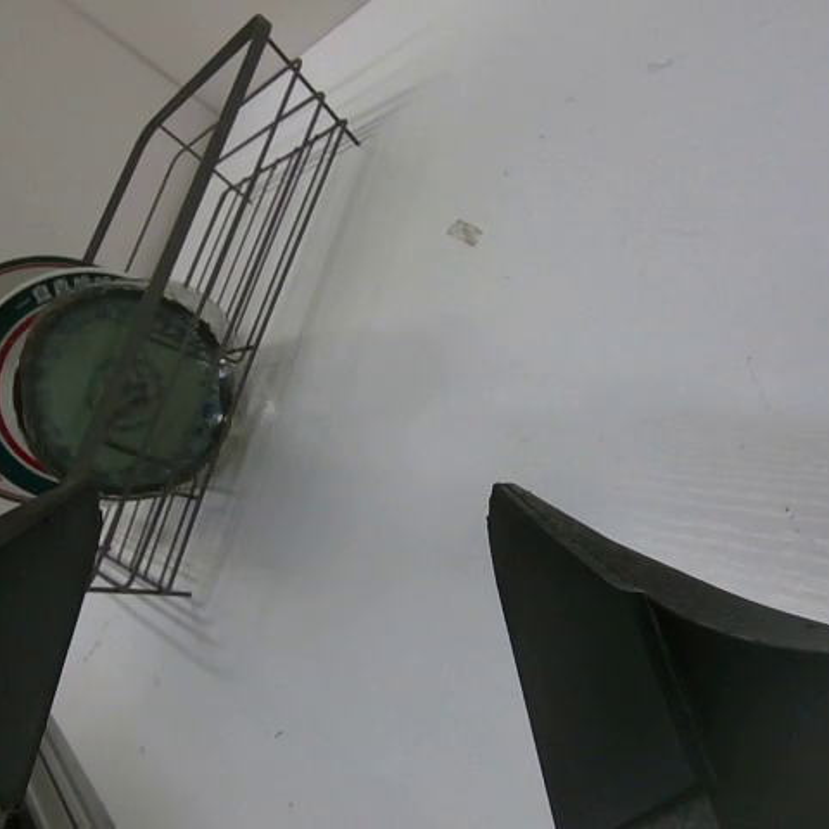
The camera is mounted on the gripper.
**Question:** The small pale fleck located at [461, 232] — left of the gripper or not?
**Answer:** no

**Question:** What's the approach-axis offset to the small pale fleck located at [461, 232] from the fingertips (cm)?
**Answer:** 23.5

